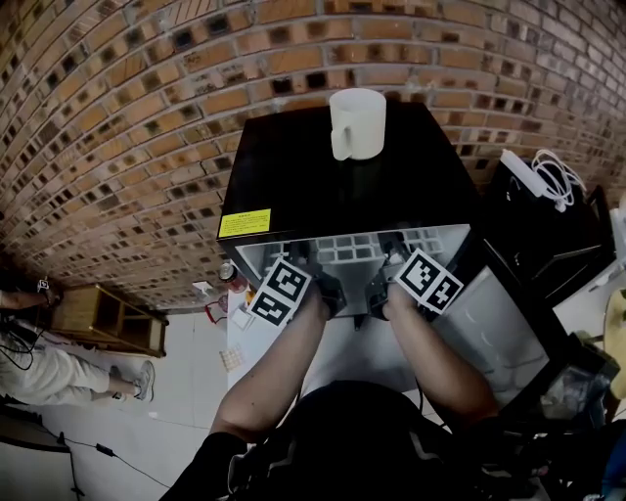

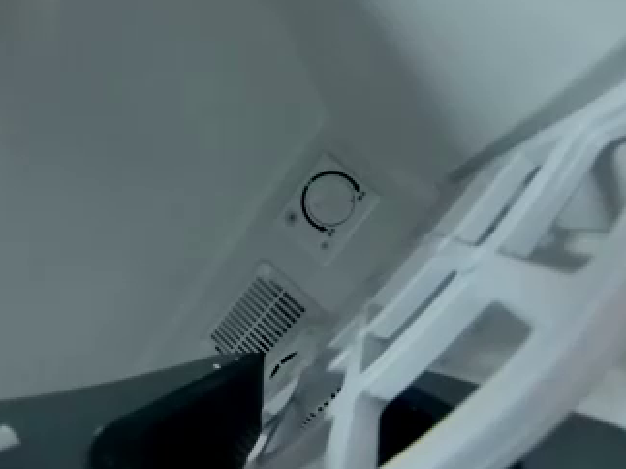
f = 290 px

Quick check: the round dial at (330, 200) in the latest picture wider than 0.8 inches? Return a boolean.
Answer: true
